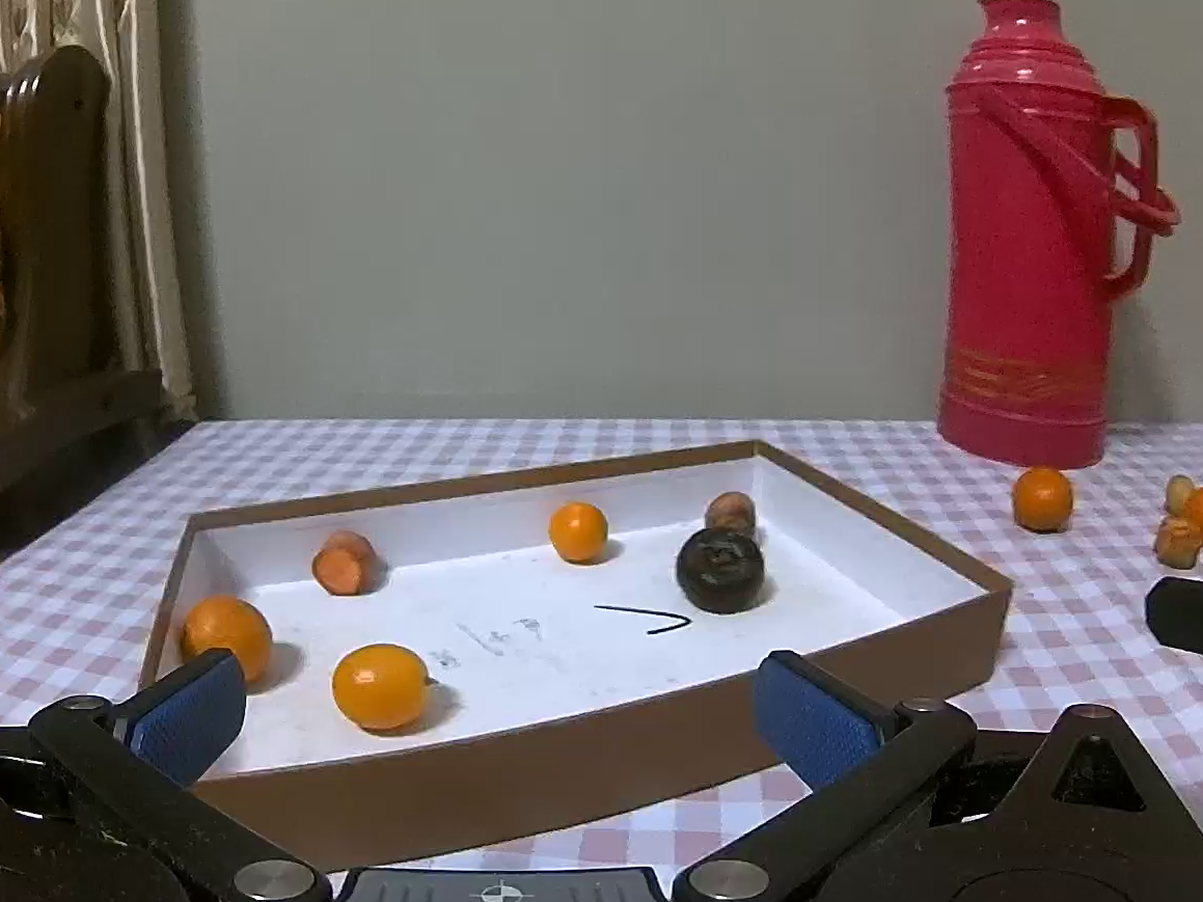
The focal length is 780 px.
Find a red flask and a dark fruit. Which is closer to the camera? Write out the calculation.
Red flask: at (1041, 199), depth ≈ 42.9 cm
Dark fruit: at (718, 569), depth ≈ 34.5 cm
Depths: 34.5 < 42.9
Closer: dark fruit
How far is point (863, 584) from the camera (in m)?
0.355
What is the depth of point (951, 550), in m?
0.297
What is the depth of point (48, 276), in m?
0.597
